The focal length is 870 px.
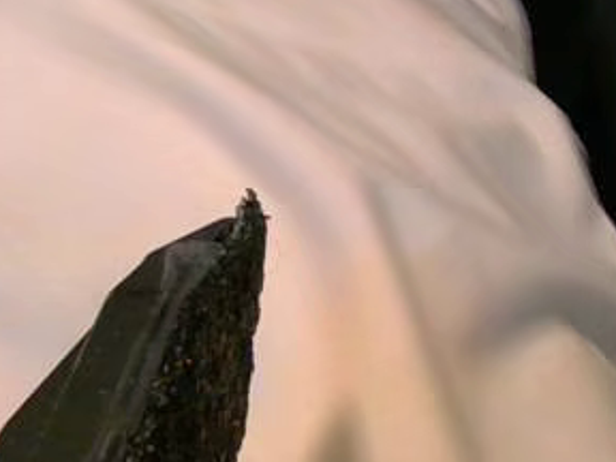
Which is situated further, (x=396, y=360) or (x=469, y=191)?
(x=469, y=191)

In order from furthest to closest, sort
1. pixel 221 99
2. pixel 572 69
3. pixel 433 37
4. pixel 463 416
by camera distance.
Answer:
pixel 572 69 > pixel 433 37 > pixel 221 99 > pixel 463 416

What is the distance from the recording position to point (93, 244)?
18.5 centimetres

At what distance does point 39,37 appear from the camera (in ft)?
0.806

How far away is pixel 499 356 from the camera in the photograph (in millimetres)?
184

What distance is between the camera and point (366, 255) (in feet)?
0.591

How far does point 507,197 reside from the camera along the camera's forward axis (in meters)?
0.238

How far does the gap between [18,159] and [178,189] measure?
0.042 meters

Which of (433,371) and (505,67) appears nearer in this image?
(433,371)

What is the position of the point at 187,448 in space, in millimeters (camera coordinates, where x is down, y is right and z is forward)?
(20, -11, 85)

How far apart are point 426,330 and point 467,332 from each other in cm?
1.2

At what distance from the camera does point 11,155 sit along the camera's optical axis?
21.1 centimetres

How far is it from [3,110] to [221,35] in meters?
0.061

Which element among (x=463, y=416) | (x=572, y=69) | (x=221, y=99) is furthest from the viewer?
(x=572, y=69)

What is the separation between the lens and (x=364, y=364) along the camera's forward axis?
166 mm

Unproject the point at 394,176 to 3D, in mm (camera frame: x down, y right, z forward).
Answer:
(-13, 20, 203)

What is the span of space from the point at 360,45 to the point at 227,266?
7.17 inches

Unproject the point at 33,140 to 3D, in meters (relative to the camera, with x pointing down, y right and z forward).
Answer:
(-0.022, -0.064, 0.213)

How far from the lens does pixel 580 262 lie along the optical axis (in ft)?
0.746

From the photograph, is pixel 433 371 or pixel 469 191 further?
pixel 469 191

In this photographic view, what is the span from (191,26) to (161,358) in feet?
0.592

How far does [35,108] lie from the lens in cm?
22.3

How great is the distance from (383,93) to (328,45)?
2.5 centimetres
